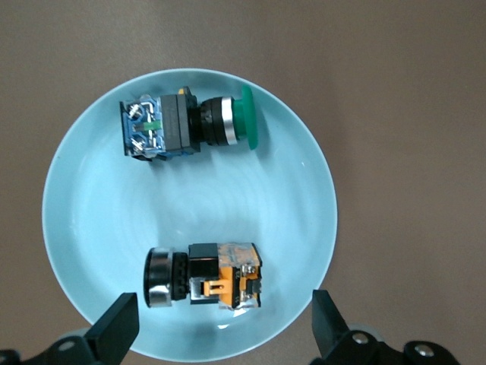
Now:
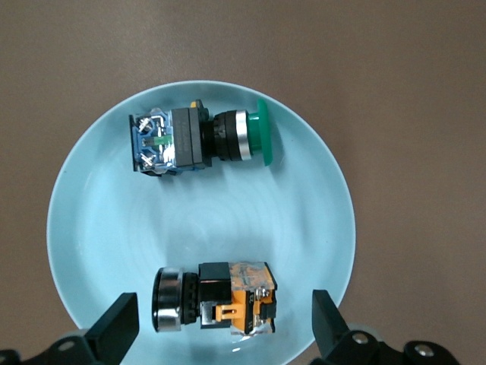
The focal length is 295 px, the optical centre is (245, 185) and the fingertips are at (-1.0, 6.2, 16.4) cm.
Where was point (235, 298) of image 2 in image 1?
[222, 274]
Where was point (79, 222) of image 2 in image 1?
[73, 207]
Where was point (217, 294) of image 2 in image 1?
[205, 270]
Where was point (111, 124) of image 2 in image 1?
[102, 111]
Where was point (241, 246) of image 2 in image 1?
[229, 228]
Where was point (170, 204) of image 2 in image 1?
[161, 187]
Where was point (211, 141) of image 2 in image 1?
[198, 126]
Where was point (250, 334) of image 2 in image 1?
[237, 308]
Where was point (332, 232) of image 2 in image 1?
[316, 214]
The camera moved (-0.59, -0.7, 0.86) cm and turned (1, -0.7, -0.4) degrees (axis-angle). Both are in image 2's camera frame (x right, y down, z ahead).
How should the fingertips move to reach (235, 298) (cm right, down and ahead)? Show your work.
In image 1: (222, 274)
Lens distortion: small
Corrected for the turn = (222, 274) rotated by (-1, 0.7, 0.4) degrees = (225, 279)
Shift in y = 279 - 298 = -19 px
Pixels from centre = 279 - 185 = 94 px
Depth = (focal length * move down - pixels from centre * move ahead) / shift = (295 * (-0.7) - 94 * 0.86) / (-19) = (-206.5 - 80.84) / (-19) = -287.34 / (-19) = 15.1 cm
Right of the camera = (x - centre x) * depth / focal length = (235 - 245) * 15.1 / 295 = -0.5 cm
Down from the camera = (y - centre y) * depth / focal length = (298 - 185) * 15.1 / 295 = 5.8 cm
From the fingertips = (right, down, depth) - fingertips = (-0.5, 5.8, 15.1) - (-1.0, 6.2, 16.4) = (0.5, -0.4, -1.3) cm
Between the fingers? yes
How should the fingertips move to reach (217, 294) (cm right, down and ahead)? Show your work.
In image 1: (205, 270)
Lens distortion: small
Corrected for the turn = (205, 270) rotated by (-1, 0.7, 0.4) degrees = (208, 275)
Shift in y = 275 - 294 = -19 px
Pixels from centre = 275 - 185 = 90 px
Depth = (focal length * move down - pixels from centre * move ahead) / shift = (295 * (-0.7) - 90 * 0.86) / (-19) = (-206.5 - 77.4) / (-19) = -283.9 / (-19) = 14.9 cm
Right of the camera = (x - centre x) * depth / focal length = (217 - 245) * 14.9 / 295 = -1.4 cm
Down from the camera = (y - centre y) * depth / focal length = (294 - 185) * 14.9 / 295 = 5.5 cm
From the fingertips = (right, down, depth) - fingertips = (-1.4, 5.5, 14.9) - (-1.0, 6.2, 16.4) = (-0.4, -0.7, -1.5) cm
Between the fingers? yes
